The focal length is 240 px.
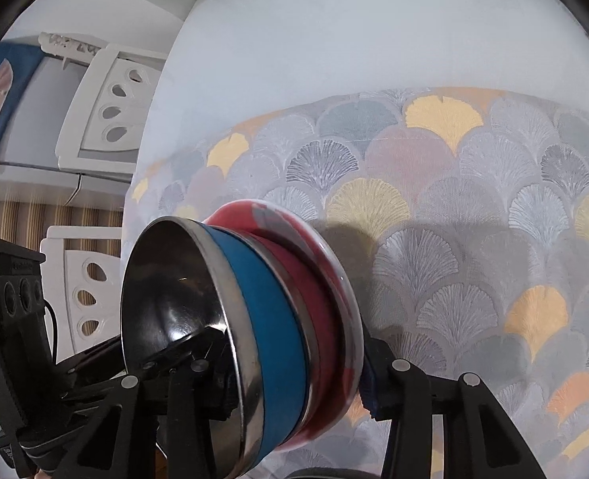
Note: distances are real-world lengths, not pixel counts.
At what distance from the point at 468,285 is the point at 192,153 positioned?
0.29m

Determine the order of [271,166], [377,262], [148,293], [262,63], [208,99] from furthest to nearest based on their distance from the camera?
[208,99], [262,63], [271,166], [377,262], [148,293]

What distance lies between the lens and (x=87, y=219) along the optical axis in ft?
3.55

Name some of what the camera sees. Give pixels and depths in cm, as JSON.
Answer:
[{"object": "red bowl", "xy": [316, 292], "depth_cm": 9.5}, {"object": "steel bowl", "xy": [166, 304], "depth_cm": 13.8}]

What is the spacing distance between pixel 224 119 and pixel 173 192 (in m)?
0.10

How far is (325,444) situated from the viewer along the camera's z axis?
0.513 ft

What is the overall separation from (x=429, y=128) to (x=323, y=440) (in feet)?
0.85

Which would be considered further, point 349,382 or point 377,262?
point 377,262

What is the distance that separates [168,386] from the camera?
6.7 cm

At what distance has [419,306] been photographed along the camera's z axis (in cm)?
13.8

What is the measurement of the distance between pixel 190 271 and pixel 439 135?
18.3 cm

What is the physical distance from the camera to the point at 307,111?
0.18 meters

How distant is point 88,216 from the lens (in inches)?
42.98

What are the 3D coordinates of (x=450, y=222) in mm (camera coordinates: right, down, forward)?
(97, -12, 131)

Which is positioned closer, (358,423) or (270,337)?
(270,337)

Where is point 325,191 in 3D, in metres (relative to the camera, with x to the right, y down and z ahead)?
(0.022, -0.034, 0.173)

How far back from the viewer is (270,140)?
19.9cm

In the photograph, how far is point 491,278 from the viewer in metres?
0.12
